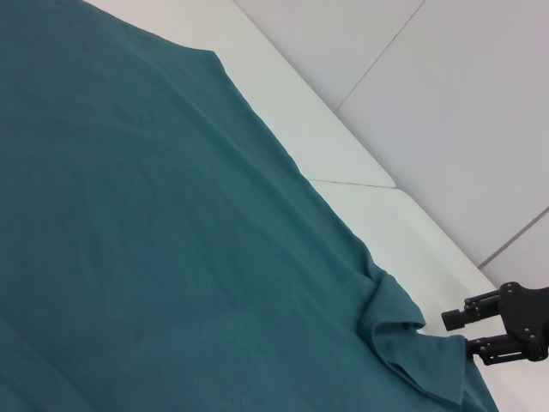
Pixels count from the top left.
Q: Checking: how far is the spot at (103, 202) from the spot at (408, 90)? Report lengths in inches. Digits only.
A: 25.4
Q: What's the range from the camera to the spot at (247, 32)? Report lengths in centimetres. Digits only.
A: 101.0
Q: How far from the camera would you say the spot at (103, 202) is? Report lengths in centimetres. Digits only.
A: 38.3
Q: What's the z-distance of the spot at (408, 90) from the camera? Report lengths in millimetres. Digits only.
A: 884
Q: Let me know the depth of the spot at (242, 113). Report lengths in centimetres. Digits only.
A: 66.6
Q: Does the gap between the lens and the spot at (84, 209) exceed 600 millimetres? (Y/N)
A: N
